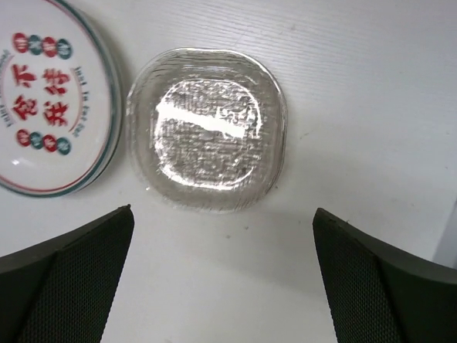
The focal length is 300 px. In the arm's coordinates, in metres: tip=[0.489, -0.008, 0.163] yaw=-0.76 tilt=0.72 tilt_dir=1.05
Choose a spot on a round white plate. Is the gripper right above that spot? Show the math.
Round white plate: at (53, 110)
Going straight down, the gripper lands at: (260, 168)
Gap right in the picture ≈ -0.214 m
Gap up in the picture ≈ 0.054 m
Picture right, in the arm's axes = (cos(yaw), sin(yaw)) = (cos(-0.76), sin(-0.76)) = (0.725, -0.689)
Picture up, in the arm's axes = (-sin(yaw), cos(yaw)) = (0.689, 0.725)
Move = gap right * picture right + gap up * picture up = -0.214 * (0.725, -0.689) + 0.054 * (0.689, 0.725) = (-0.118, 0.187) m
Goal = tip + move = (0.489, -0.008) + (-0.118, 0.187) = (0.371, 0.179) m
Distance to move = sqrt((-0.118)^2 + 0.187^2) = 0.221 m
Lined up (within 0.02 m)? 0.221 >= 0.02, so no
